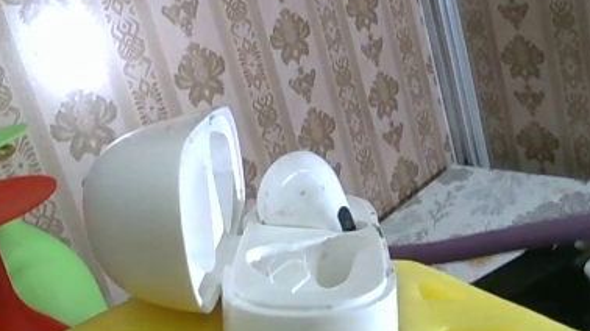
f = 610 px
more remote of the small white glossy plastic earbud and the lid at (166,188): The small white glossy plastic earbud.
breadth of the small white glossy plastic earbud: 12 mm.
